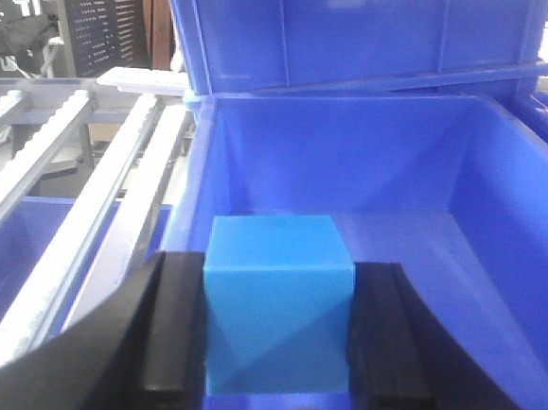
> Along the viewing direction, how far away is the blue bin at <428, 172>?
622 millimetres
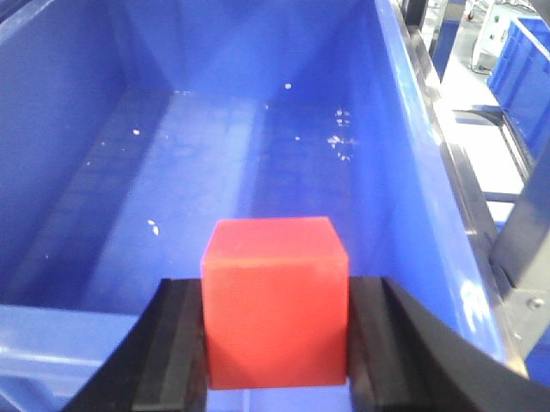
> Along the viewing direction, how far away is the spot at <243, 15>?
539 millimetres
